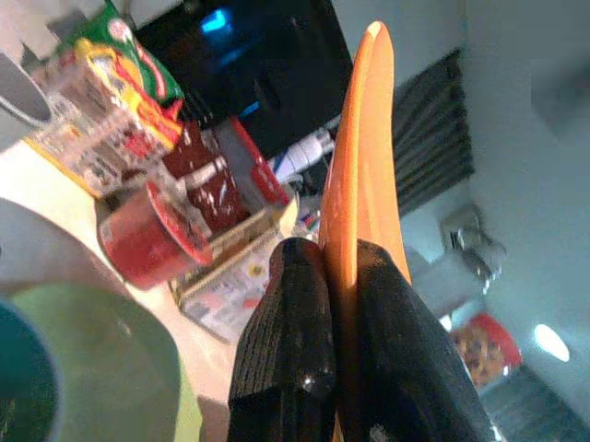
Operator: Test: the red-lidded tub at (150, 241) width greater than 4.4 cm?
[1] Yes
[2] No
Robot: 1
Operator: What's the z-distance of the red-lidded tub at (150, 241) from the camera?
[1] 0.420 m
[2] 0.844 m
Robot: 1
